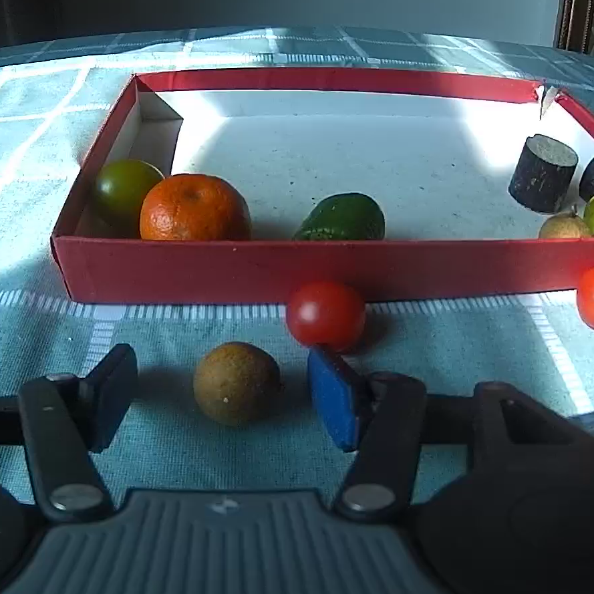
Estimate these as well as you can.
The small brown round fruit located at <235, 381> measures 25 mm across.
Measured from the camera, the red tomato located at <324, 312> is 164 mm away.
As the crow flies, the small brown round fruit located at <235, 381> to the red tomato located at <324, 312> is 42 mm.
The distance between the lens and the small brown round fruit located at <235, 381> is 142 mm.
